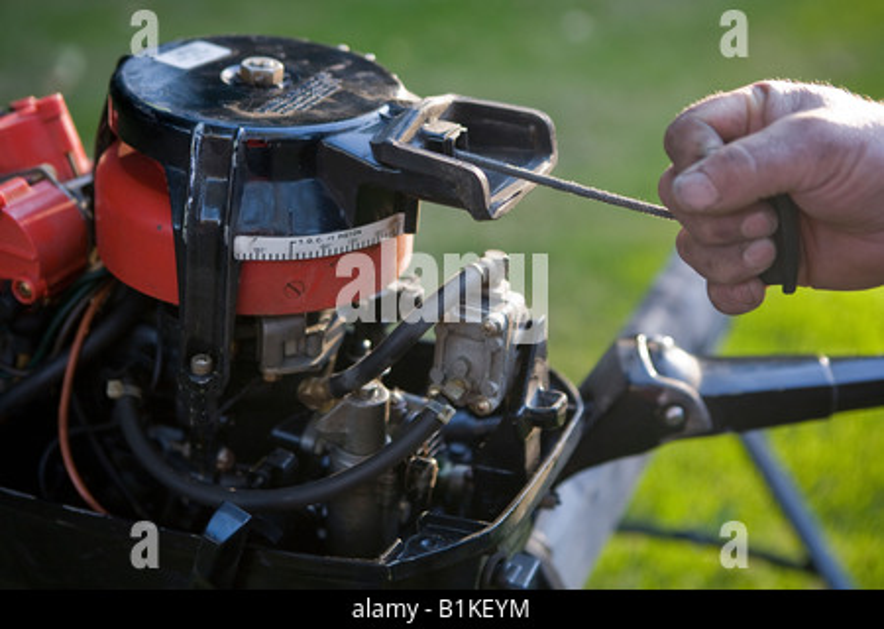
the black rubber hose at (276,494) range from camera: 895 millimeters
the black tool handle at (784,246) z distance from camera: 837 millimeters
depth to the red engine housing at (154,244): 879 millimeters
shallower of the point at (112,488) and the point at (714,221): the point at (714,221)
